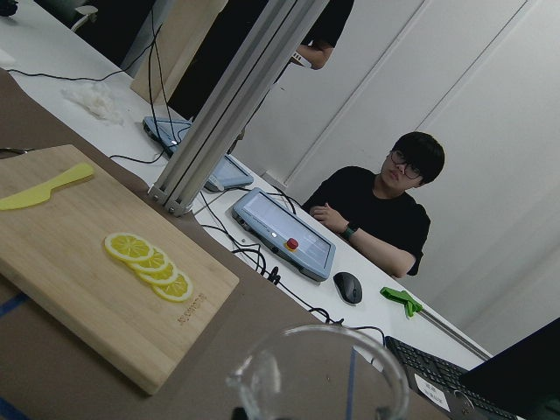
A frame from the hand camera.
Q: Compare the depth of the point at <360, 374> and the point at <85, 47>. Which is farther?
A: point at <85, 47>
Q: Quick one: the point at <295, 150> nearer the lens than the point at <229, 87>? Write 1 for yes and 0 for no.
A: 0
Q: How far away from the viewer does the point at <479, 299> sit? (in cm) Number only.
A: 240.3
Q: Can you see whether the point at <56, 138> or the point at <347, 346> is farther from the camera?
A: point at <56, 138>
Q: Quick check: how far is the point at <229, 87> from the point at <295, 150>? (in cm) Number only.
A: 196.2
